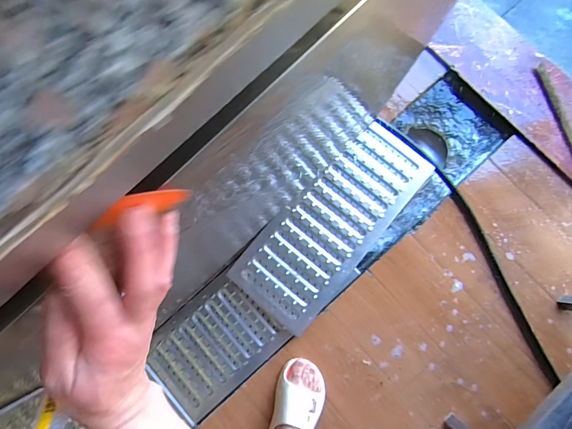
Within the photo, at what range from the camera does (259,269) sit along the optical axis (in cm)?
87.9

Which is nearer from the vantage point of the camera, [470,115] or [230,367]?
[230,367]

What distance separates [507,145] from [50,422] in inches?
43.54

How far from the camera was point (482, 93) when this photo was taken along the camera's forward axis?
96.4 centimetres

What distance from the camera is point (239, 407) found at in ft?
2.822

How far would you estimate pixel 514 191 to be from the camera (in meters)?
0.937

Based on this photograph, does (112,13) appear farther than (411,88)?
No

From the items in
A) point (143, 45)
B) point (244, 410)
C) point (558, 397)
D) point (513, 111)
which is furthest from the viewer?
point (513, 111)

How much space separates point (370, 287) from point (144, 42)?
2.859 ft

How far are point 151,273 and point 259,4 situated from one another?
0.162 metres

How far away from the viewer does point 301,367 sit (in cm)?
84.4

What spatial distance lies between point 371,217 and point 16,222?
85.7 cm

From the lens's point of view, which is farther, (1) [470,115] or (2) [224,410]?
(1) [470,115]

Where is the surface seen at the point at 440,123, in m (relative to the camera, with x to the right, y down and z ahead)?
(0.431, -0.257, 0.994)

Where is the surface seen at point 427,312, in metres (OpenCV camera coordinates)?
(0.364, 0.256, 0.912)

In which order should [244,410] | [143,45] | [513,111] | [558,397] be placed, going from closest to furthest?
[143,45] → [558,397] → [244,410] → [513,111]

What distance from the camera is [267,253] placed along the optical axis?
889mm

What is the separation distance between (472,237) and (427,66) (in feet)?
1.553

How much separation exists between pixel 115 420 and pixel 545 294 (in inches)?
41.11

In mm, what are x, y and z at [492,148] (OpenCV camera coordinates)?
(558, -178, 973)

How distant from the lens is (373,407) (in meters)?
0.877

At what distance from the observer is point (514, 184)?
942 millimetres

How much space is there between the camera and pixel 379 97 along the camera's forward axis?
945mm
